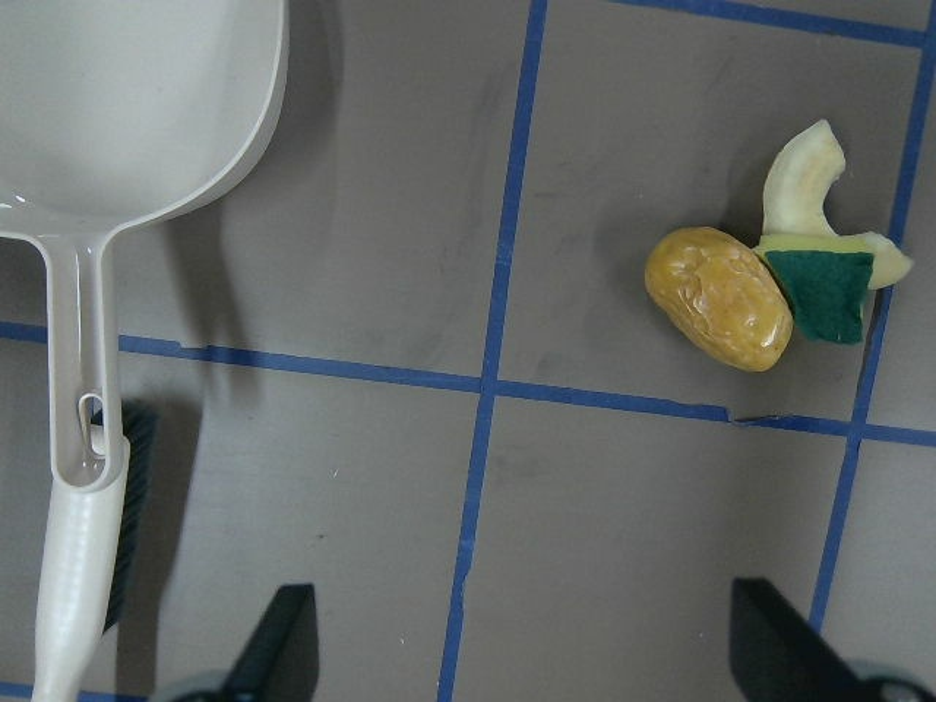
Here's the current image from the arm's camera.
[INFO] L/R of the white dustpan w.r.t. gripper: left
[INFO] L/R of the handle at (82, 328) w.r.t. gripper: left
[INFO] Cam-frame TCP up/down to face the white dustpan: up
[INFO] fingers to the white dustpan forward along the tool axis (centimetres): 25.0
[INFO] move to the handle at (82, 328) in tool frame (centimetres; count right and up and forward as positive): [-20.5, 5.2, 17.8]
